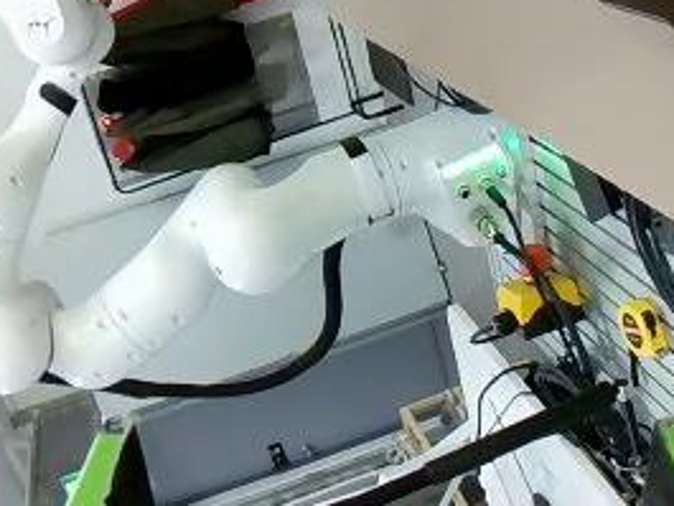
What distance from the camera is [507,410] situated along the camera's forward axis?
1219 millimetres

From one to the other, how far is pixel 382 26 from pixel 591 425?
531 millimetres

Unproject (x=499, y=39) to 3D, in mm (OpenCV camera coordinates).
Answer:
(118, -155, 653)

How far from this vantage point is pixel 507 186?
110.7 cm

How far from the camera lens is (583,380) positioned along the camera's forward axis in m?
1.056

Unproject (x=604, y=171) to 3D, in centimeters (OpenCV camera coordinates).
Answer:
(16.6, -5.0, 55.7)

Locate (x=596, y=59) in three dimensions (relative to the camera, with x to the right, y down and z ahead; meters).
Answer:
(0.150, -0.111, 0.512)

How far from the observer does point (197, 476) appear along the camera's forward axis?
515.8 cm

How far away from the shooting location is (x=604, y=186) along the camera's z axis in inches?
34.08

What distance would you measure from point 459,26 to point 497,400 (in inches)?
26.20

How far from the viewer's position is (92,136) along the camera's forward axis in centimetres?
429.8

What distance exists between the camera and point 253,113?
14.552ft

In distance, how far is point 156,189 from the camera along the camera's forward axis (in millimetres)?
4480

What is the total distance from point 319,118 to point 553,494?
370.8 centimetres

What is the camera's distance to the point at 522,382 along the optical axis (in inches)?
45.32
